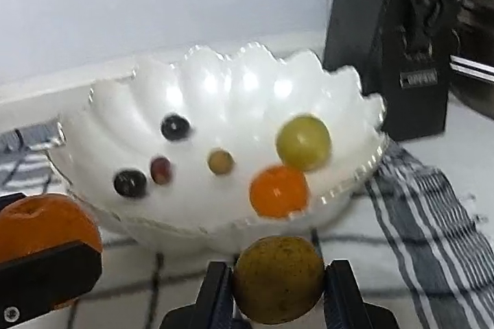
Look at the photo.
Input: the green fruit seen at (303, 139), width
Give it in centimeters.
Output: 4.7 cm
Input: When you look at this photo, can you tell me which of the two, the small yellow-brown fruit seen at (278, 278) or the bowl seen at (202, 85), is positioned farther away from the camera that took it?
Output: the bowl
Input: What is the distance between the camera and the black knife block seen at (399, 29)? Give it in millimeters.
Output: 362 mm
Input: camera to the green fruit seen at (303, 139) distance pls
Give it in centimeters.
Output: 34.8 cm
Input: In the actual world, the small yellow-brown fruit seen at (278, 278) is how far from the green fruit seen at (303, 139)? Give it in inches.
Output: 9.5 in
